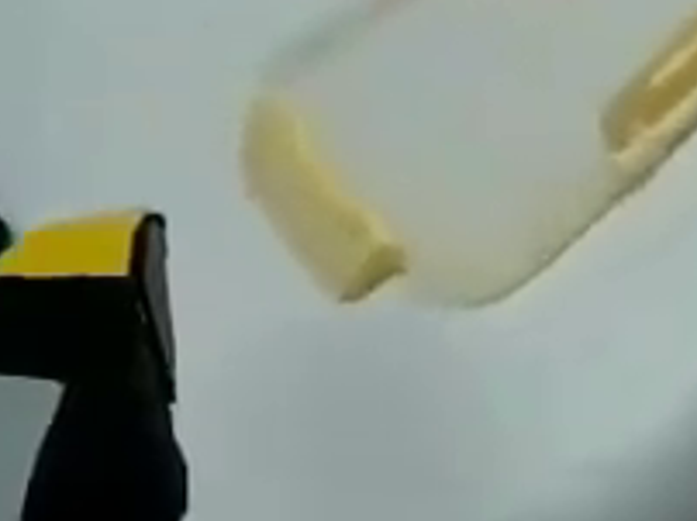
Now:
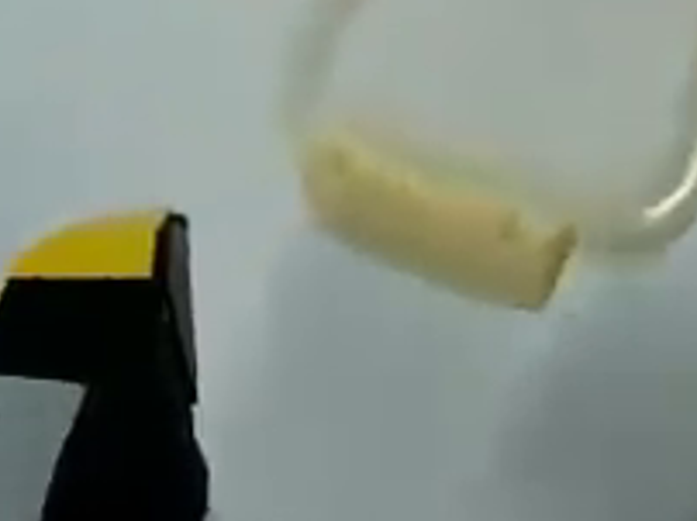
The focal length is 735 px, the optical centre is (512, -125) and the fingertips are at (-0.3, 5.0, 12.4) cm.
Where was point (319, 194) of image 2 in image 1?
[251, 142]
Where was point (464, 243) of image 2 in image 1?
[323, 223]
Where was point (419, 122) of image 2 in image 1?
[349, 134]
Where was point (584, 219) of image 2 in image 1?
[417, 255]
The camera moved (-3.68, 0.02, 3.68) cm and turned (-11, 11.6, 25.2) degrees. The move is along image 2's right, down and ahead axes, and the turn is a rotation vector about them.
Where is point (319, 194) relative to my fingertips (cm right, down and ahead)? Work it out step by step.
Match in image 1: (251, 142)
Lens distortion: noticeable, but triangulation still works here
Without the rotation = (251, 142) rotated by (11, -11.6, -25.2) degrees = (213, 126)
Shift in x = 213 − 319 = -106 px
Pixels from centre = 213 − 512 = -299 px
Depth = (focal length × move right − pixels from centre × move ahead) / shift = (735 × (-3.68) − (-299) × 3.68) / (-106) = (-2704.8 − (-1100.32)) / (-106) = -1604.48 / (-106) = 15.1 cm
Right of the camera ≈ -4.4 cm
Down from the camera ≈ 7.2 cm
From the fingertips = (right, down, depth) − fingertips = (-4.4, 7.2, 15.1) − (-0.3, 5.0, 12.4) = (-4.1, 2.2, 2.7) cm
Between the fingers? no
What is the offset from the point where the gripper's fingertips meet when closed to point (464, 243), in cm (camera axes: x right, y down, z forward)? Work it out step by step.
Match in image 1: (323, 223)
Lens distortion: noticeable, but triangulation still works here
Without the rotation = (323, 223) rotated by (11, -11.6, -25.2) degrees = (318, 156)
Shift in x = 318 − 464 = -146 px
Pixels from centre = 318 − 512 = -194 px
Depth = (focal length × move right − pixels from centre × move ahead) / shift = (735 × (-3.68) − (-194) × 3.68) / (-146) = (-2704.8 − (-713.92)) / (-146) = -1990.88 / (-146) = 13.6 cm
Right of the camera ≈ -1.0 cm
Down from the camera ≈ 7.5 cm
From the fingertips = (right, down, depth) − fingertips = (-1.0, 7.5, 13.6) − (-0.3, 5.0, 12.4) = (-0.7, 2.5, 1.2) cm
Between the fingers? no
